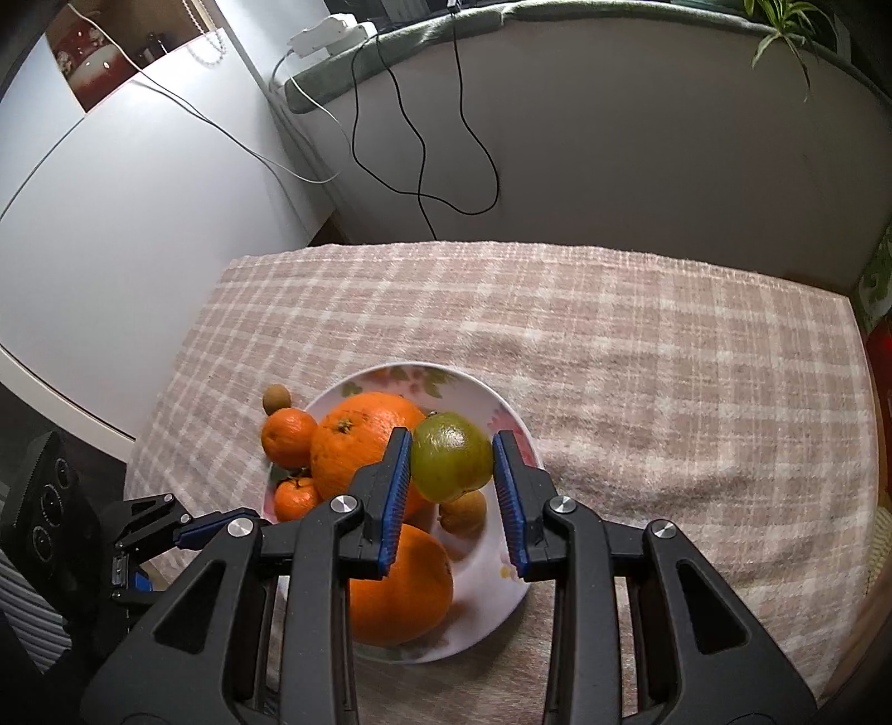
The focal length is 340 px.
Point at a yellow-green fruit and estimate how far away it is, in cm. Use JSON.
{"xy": [450, 452], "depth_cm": 11.2}
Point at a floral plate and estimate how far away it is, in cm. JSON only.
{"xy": [490, 590], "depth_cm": 13.5}
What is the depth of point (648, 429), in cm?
17.6
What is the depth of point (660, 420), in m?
0.176
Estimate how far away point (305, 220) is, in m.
0.643
